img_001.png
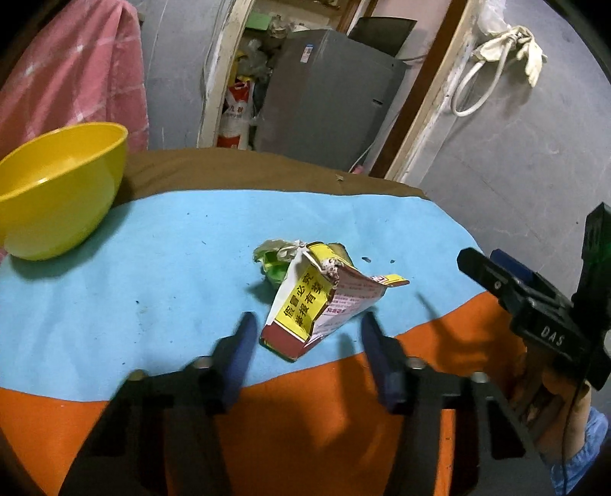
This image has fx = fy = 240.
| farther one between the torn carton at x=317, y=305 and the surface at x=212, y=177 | surface at x=212, y=177 |
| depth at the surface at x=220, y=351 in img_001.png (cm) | 8.3 |
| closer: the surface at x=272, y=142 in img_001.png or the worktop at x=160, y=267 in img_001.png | worktop at x=160, y=267 in img_001.png |
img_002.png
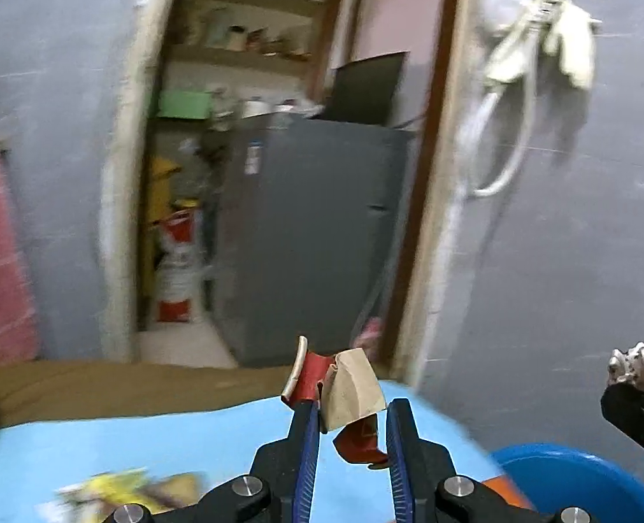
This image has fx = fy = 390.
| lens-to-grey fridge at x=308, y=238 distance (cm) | 120.6 |
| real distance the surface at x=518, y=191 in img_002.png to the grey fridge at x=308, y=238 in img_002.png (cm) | 63.1 |
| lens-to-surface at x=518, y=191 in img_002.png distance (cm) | 84.2 |
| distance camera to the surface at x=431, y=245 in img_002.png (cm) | 94.3 |
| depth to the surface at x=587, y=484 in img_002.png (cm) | 38.3 |
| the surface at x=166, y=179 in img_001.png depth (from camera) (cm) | 17.5 |
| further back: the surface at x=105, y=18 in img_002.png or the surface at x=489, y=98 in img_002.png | surface at x=489, y=98 in img_002.png |
